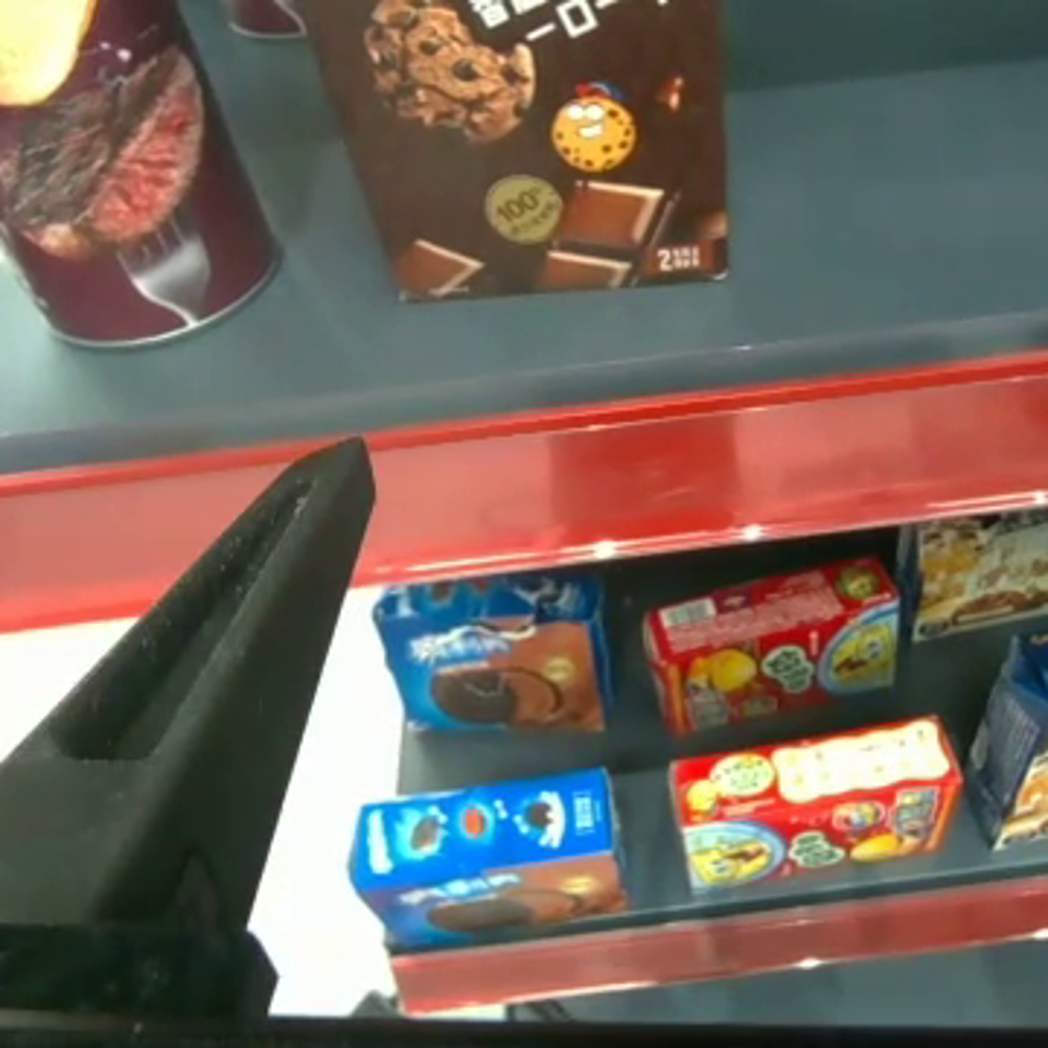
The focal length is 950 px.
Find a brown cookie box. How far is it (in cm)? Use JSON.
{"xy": [525, 205], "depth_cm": 23.0}
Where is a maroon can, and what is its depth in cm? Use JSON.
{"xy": [53, 91], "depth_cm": 20.3}
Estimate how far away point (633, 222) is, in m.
0.237
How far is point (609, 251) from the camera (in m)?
0.242
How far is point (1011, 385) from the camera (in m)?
0.234
